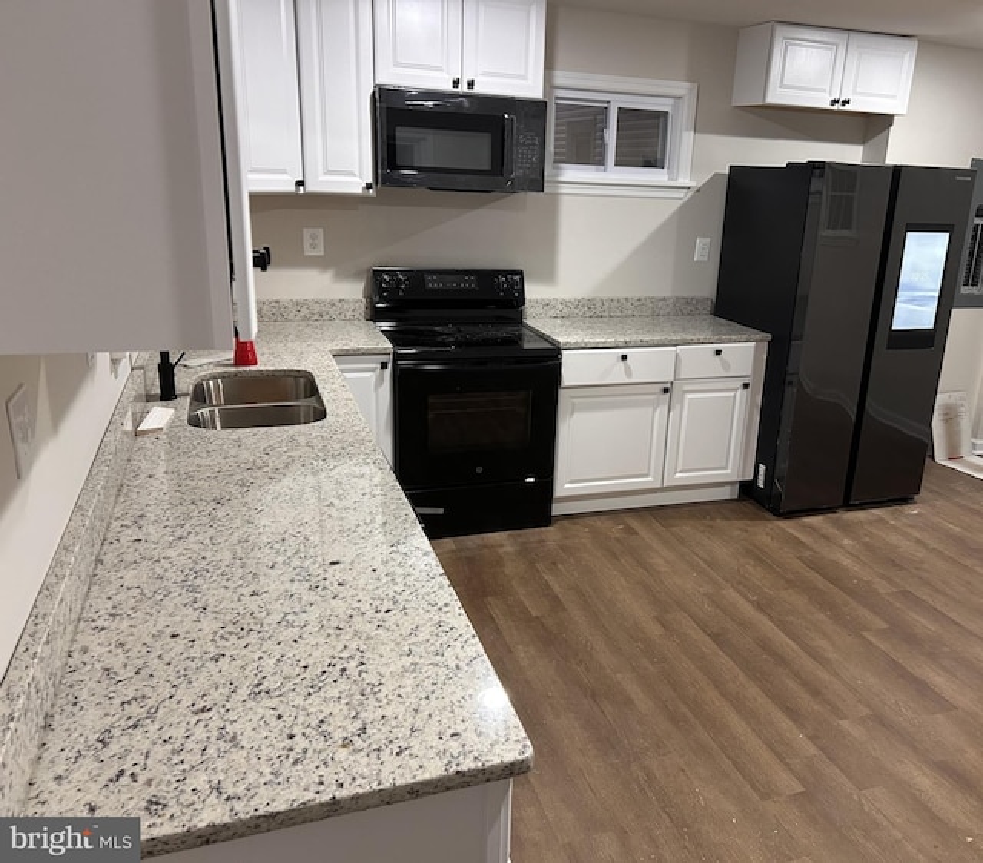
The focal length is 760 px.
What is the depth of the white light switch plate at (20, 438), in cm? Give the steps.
Edges: (17, 387), (25, 476)
Real span ~ 11.3 cm
Span in pixels = sqrt((25 - 17)**2 + (476 - 387)**2) = 89 px
Depth = focal length * real span / span in pixels = 760 * 11.3 / 89 = 96.5 cm
